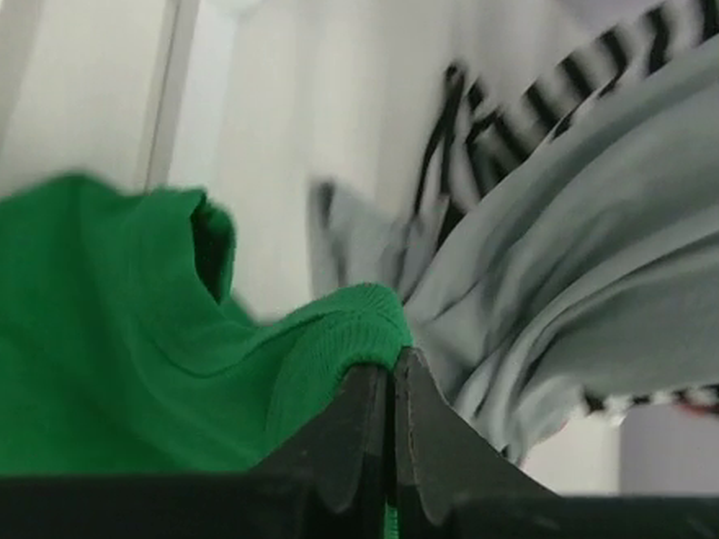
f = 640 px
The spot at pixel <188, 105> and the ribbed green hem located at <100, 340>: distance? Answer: Around 14.1 cm
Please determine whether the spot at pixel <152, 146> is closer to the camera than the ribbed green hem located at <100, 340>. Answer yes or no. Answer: No
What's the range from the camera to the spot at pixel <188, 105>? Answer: Around 34.8 cm
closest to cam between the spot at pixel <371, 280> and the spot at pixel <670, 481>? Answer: The spot at pixel <670, 481>
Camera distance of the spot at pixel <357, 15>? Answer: Around 47.4 cm
